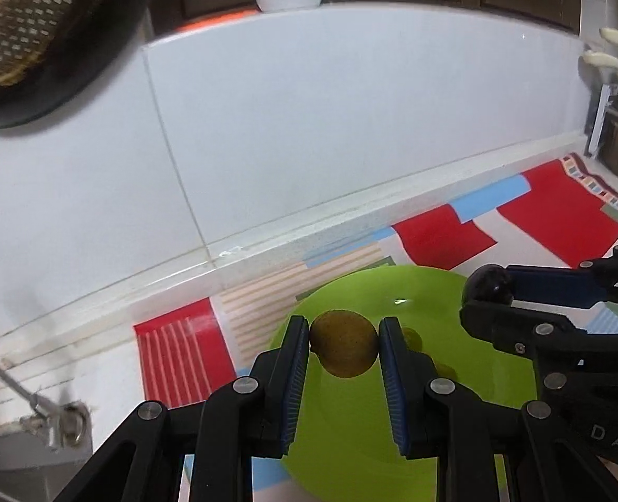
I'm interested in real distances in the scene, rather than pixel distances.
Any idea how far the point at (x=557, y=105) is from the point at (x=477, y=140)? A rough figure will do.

22 cm.

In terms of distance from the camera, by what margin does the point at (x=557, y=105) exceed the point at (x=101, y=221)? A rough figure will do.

14 cm.

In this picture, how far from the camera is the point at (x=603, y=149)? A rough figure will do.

42 cm.

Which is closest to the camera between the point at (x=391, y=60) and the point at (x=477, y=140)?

The point at (x=391, y=60).

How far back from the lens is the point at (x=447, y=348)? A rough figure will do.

23 cm.

